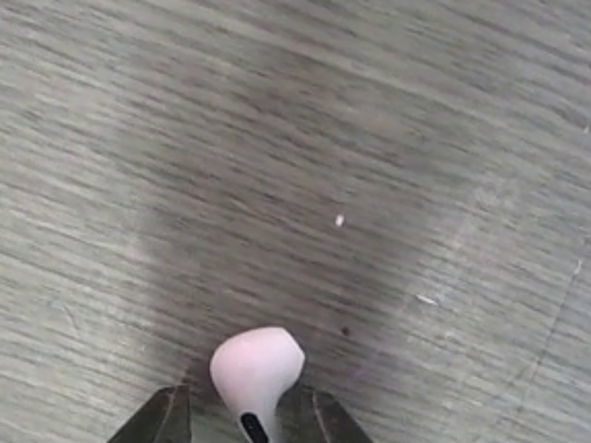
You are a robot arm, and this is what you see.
For this image, determine the depth of the surface at (563, 310). Give it in mm. 146 millimeters.
For this image, determine the depth of the surface at (248, 161). Give it in mm. 141 millimeters.
For this image, determine the depth of the surface at (544, 277). Give it in mm. 145 millimeters.
For this image, determine the depth of the surface at (42, 5). Give it in mm. 135 millimeters.
For this image, determine the depth of the surface at (400, 285). Give it in mm. 145 millimeters.
